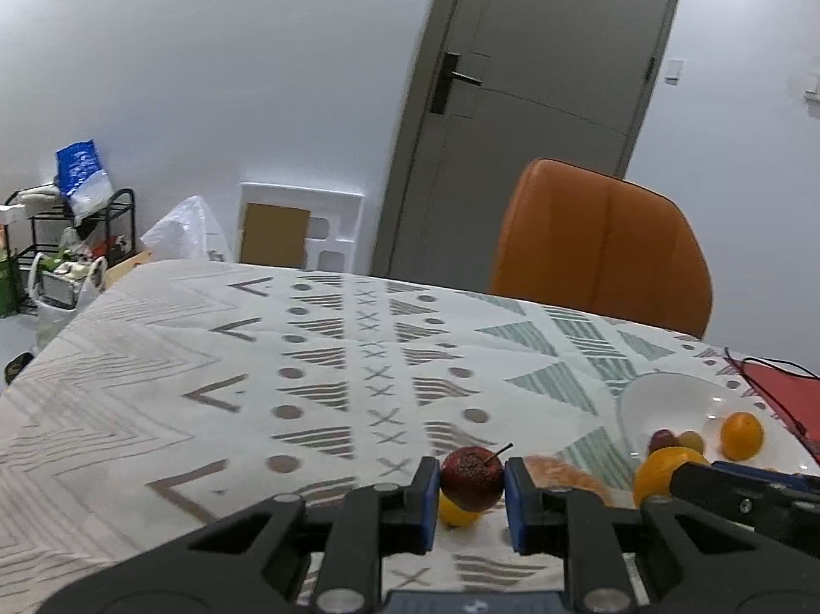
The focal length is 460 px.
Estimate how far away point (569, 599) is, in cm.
6.1
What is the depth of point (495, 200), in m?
1.637
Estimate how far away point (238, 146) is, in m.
1.328
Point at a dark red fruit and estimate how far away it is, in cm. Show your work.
Location: (471, 477)
Edge pixels: (472, 446), (472, 511)
Apparent span = 511 - 446 = 65 px
True span: about 2.2 cm
Depth = focal length * true span / apparent span = 460 * 2.2 / 65 = 15.6 cm
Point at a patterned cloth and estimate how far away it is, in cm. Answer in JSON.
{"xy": [205, 391], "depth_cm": 25.7}
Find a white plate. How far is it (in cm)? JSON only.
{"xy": [657, 400], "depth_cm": 34.9}
